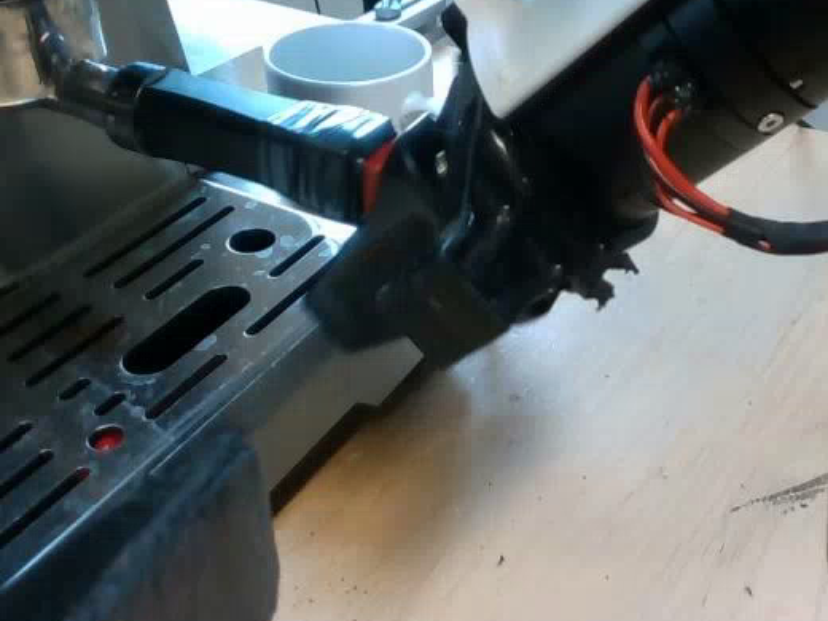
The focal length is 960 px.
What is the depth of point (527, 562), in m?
0.341
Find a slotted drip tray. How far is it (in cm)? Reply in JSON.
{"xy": [144, 335], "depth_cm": 35.1}
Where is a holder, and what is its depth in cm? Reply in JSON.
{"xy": [66, 50], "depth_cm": 28.8}
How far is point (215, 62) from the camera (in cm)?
49.5
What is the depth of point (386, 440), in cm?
38.8
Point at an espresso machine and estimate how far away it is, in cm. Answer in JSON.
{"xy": [66, 193], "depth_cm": 38.9}
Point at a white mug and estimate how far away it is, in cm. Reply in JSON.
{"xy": [351, 64], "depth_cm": 50.8}
